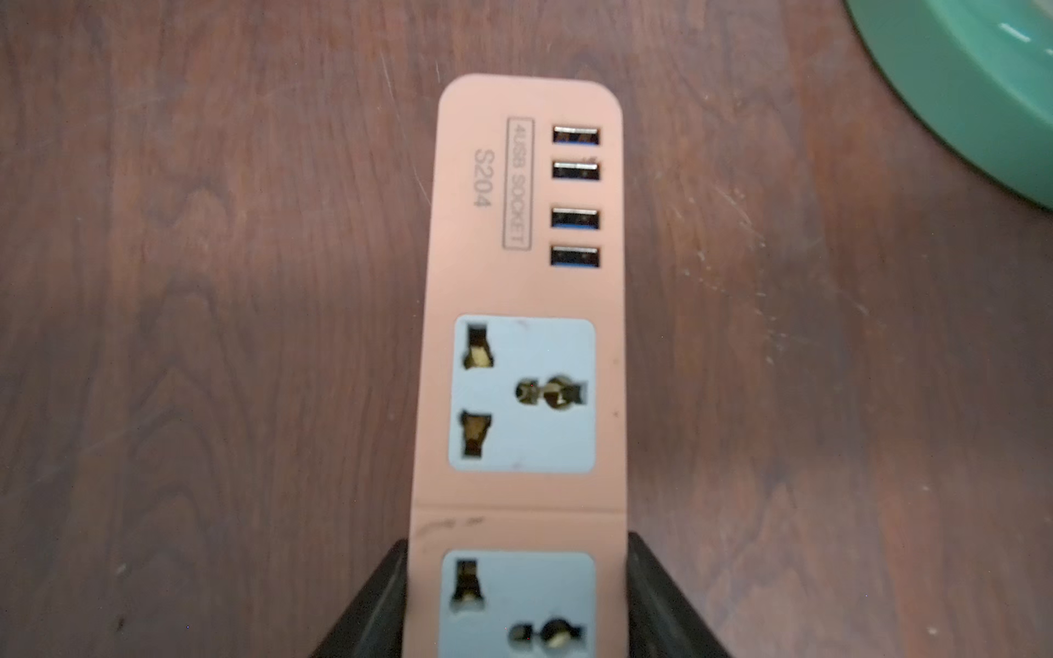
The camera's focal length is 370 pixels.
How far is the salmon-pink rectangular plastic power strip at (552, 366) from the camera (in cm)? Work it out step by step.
Physical span ≈ 4.2 cm
Edges: (420, 366), (625, 366)
Span in the image = 625 - 420 = 205 px
Distance = focal length * physical span / span in the image = 370 * 4.2 / 205 = 7.6 cm
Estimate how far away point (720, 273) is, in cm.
12.3
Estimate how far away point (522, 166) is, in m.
0.084
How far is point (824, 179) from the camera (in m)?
0.130
